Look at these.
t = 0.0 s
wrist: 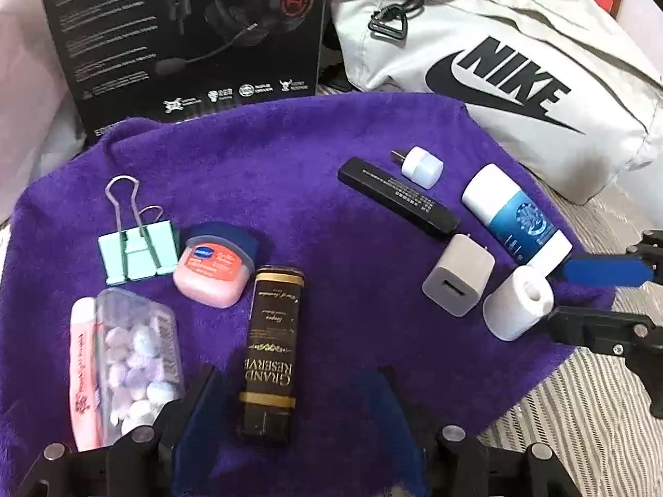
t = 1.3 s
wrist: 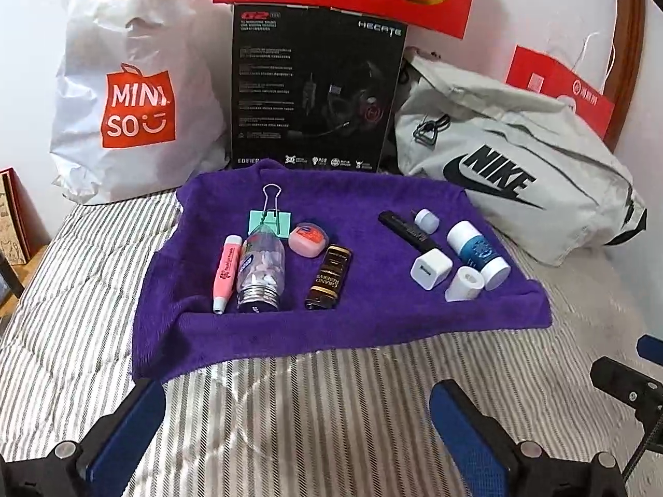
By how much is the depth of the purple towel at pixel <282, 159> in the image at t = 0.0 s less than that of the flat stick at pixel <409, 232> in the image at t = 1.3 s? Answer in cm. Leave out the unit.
12.7
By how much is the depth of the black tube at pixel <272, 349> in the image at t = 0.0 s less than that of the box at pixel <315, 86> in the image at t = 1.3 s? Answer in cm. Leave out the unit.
20.6
